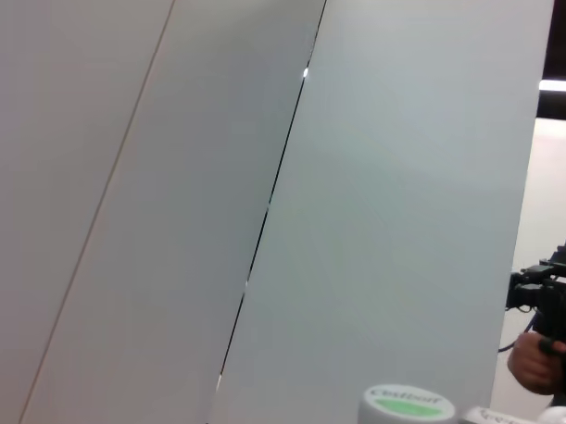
Q: checking depth order, point (436, 49) or point (248, 121) nearer the camera?
A: point (248, 121)
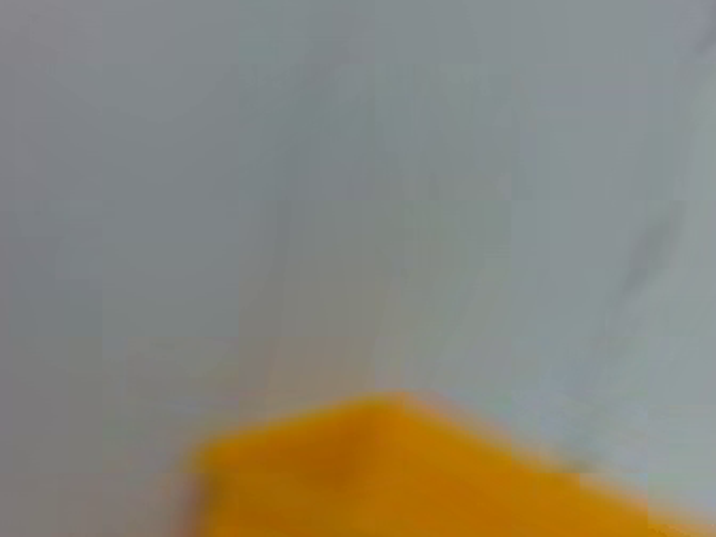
Q: checking depth order, point (50, 476) or point (448, 527) nearer the camera?
A: point (50, 476)
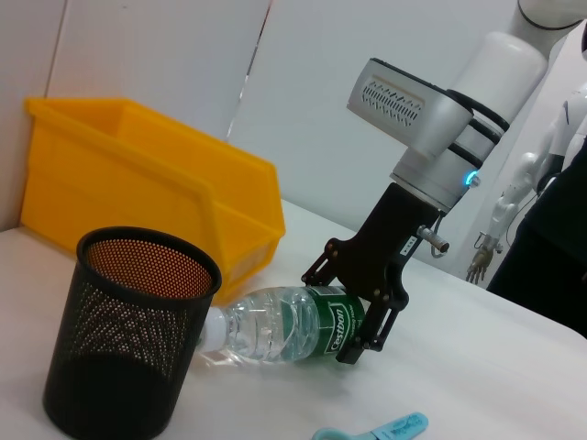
Q: checking depth order, point (454, 319) or point (192, 346) nearer the camera?
A: point (192, 346)
